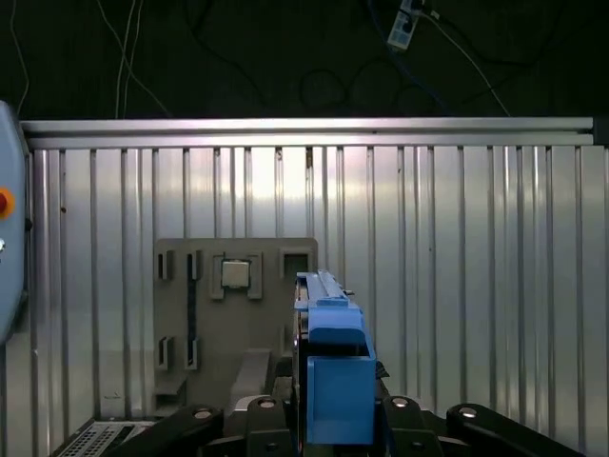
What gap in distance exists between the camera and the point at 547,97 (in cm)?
135.7

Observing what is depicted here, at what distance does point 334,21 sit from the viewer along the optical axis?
4.346 ft

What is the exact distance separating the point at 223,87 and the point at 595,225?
3.846ft

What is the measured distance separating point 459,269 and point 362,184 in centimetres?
17.1

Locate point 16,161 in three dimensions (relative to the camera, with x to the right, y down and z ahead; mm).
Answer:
(-339, -85, 444)

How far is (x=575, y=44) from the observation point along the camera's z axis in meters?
1.36

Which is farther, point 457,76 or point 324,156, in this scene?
point 457,76

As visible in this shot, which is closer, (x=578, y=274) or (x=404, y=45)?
(x=578, y=274)

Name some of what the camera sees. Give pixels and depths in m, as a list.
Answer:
- disk (333, 362): 0.115 m

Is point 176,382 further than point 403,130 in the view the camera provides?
No

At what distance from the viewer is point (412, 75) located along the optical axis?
1.34 meters

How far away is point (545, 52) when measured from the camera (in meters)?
1.36

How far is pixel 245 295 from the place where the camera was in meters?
0.48

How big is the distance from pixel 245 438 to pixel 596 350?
1.911ft

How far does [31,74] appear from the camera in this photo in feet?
4.33

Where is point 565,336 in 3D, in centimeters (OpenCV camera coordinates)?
(35.3, 13.9, 50.0)

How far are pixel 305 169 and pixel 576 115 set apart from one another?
1361mm

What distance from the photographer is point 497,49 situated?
135.2cm
